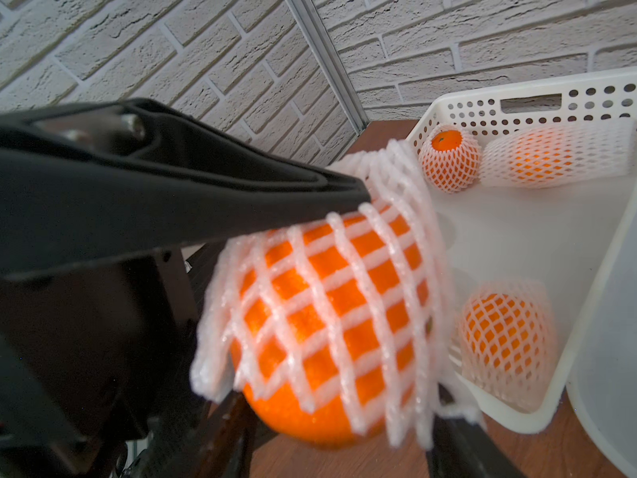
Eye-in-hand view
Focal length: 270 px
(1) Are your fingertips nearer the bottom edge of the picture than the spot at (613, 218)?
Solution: Yes
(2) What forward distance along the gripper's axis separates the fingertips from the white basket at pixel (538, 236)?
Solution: 200 millimetres
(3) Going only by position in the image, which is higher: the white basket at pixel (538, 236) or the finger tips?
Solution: The white basket at pixel (538, 236)
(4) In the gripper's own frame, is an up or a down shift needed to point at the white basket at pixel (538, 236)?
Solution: Down
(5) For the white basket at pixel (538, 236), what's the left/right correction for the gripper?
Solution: Right by 213 millimetres
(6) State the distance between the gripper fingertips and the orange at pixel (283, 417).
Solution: 40 millimetres
